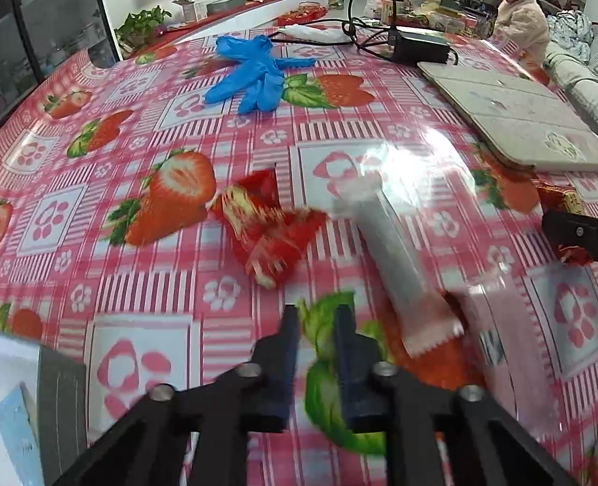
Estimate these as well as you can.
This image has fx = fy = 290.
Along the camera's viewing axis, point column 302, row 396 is 10.5cm out.
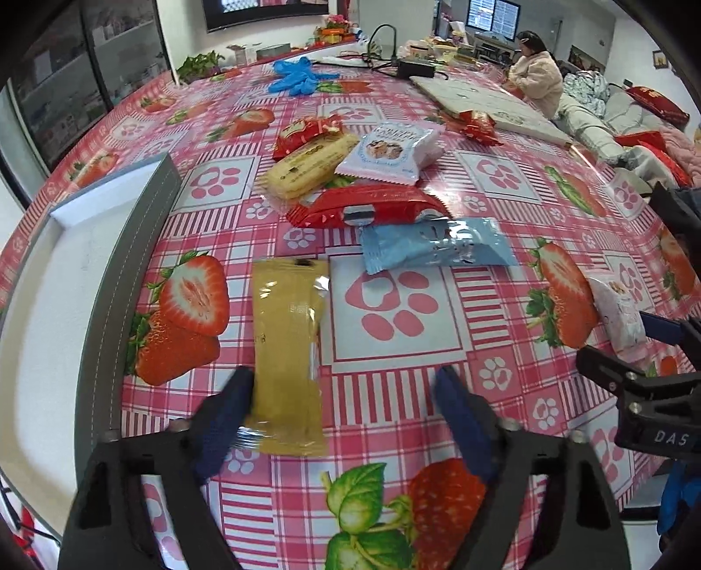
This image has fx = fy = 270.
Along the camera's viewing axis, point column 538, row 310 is 13.0cm out.
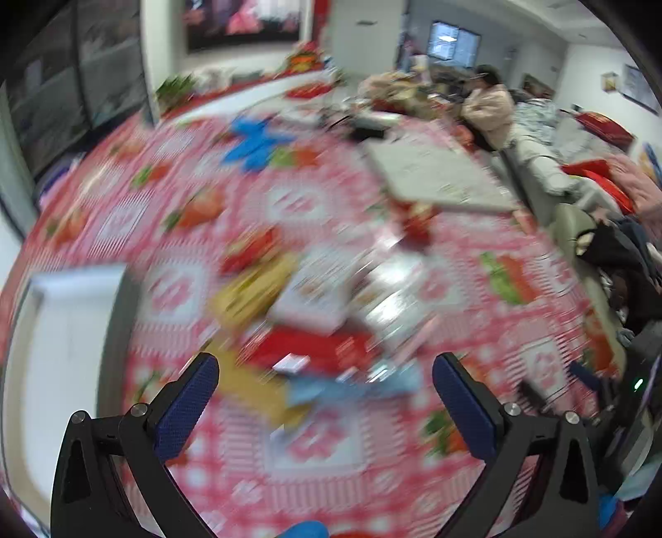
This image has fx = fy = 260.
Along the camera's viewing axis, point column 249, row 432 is 14.9cm out.
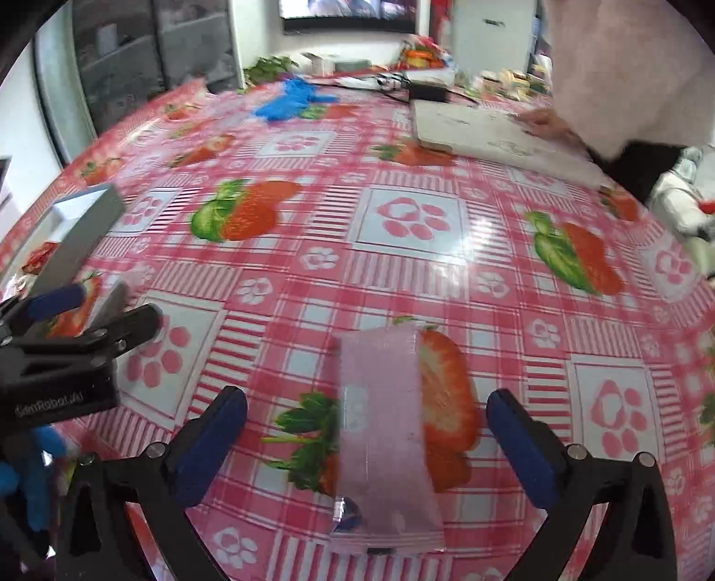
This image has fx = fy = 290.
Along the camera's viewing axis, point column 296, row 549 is 6.9cm out.
